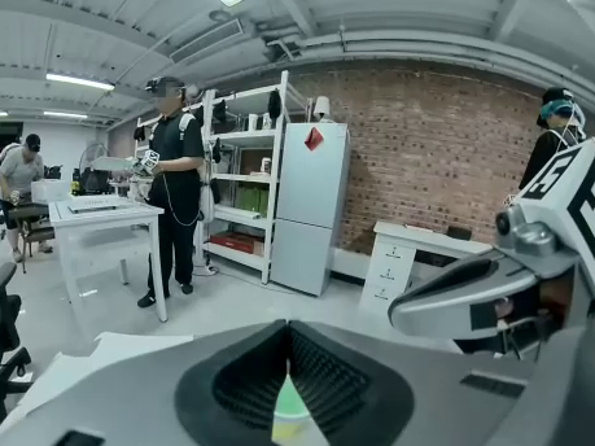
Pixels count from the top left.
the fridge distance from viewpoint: 1.49 m
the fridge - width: 0.54 m
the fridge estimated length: 1.44 m
